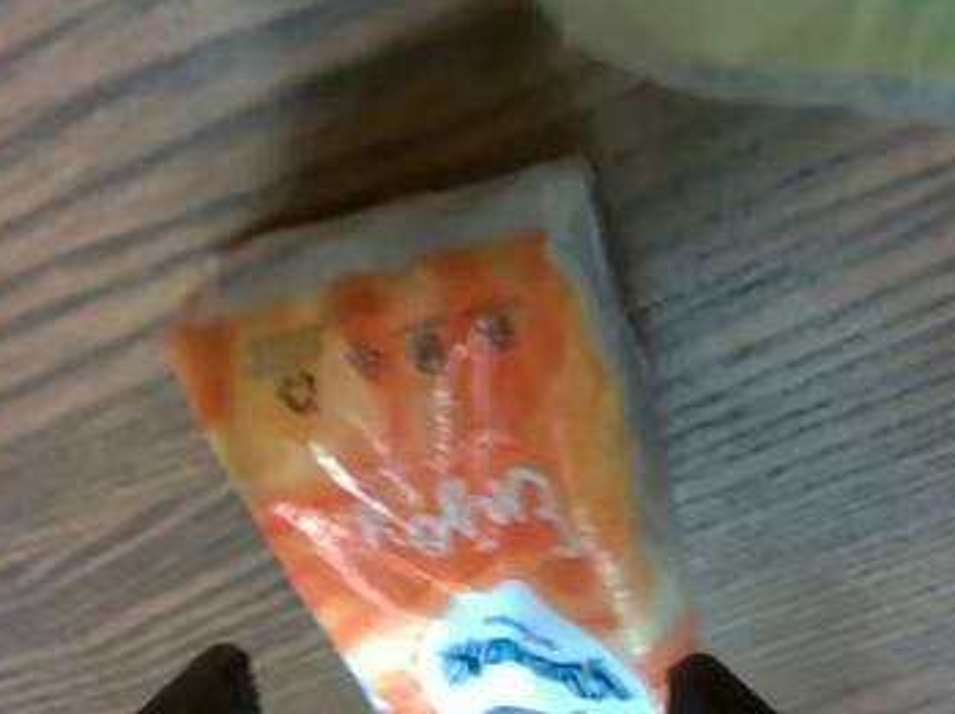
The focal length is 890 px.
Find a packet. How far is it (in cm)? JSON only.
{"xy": [403, 348], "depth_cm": 9.5}
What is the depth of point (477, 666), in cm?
12.5
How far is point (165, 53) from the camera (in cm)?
10.7
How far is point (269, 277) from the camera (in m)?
0.10
